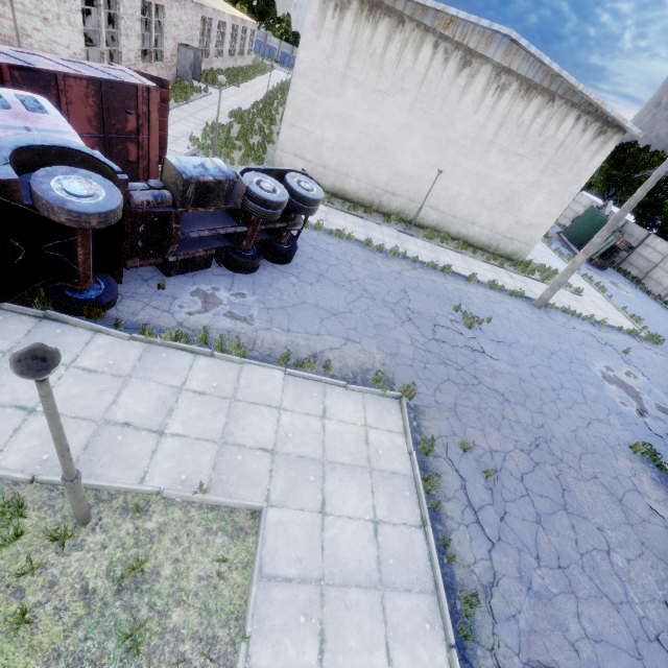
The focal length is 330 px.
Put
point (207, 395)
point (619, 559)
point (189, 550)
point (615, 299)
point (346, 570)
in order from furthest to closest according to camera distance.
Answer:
point (615, 299)
point (619, 559)
point (207, 395)
point (346, 570)
point (189, 550)

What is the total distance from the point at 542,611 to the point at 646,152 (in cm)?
5177

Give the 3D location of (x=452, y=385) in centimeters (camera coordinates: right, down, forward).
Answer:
(348, 152, 980)

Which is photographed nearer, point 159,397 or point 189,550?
point 189,550

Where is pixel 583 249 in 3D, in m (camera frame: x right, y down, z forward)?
(11.28, -3.79, 15.07)

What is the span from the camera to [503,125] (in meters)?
16.6

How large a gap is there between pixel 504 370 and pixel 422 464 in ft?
19.4

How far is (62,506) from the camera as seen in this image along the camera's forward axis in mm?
4688

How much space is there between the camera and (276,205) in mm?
8742

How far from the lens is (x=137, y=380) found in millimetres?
6461

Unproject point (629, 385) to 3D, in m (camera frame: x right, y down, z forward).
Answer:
(12.39, 2.16, 13.98)

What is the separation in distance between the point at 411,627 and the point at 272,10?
99.1 meters

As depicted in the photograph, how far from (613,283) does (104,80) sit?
3414 cm

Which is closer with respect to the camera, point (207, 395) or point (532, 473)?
point (207, 395)

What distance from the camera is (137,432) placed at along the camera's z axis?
5770 millimetres

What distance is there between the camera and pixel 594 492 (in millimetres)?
8578

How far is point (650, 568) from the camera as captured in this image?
24.3ft

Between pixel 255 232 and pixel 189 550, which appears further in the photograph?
pixel 255 232

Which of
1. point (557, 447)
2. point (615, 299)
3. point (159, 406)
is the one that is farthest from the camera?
point (615, 299)

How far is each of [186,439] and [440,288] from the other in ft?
39.3

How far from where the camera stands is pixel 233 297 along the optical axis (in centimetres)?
930

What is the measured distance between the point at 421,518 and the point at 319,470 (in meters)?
2.15

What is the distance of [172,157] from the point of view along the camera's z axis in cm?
724
